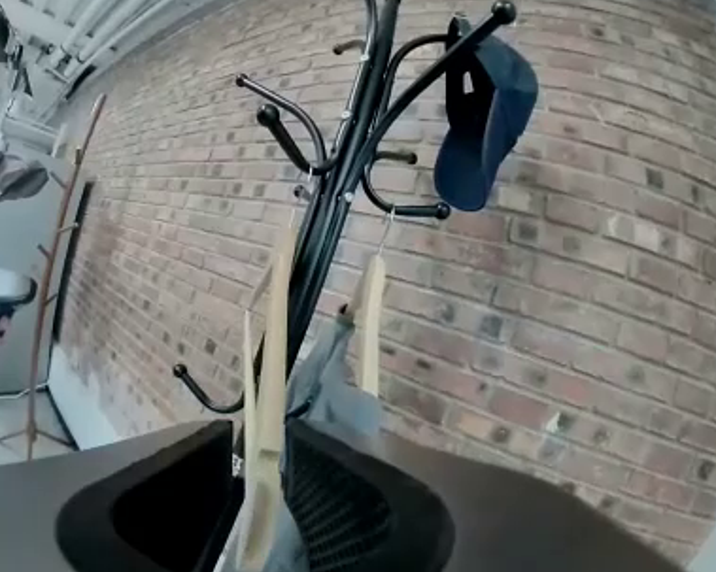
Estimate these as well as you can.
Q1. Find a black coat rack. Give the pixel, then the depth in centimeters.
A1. column 342, row 161, 32.2 centimeters

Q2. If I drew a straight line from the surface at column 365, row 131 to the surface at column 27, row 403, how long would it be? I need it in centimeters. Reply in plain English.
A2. Straight-line distance, the surface at column 365, row 131 to the surface at column 27, row 403: 218.7 centimeters.

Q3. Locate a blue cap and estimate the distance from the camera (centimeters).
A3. column 492, row 114, 32.4 centimeters

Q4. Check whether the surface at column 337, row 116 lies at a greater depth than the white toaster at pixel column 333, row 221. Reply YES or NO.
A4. The camera can't see the white toaster from here.

